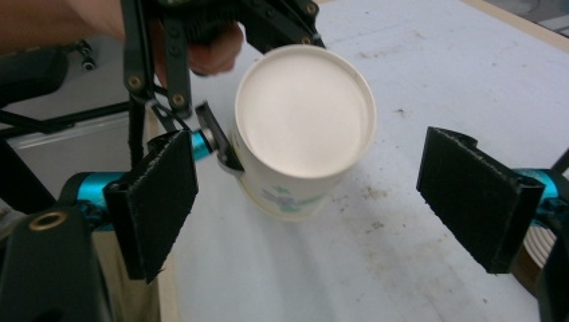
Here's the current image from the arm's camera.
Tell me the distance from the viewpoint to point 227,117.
33.6 cm
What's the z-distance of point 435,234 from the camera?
22.5 cm
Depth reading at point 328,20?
47.0 cm
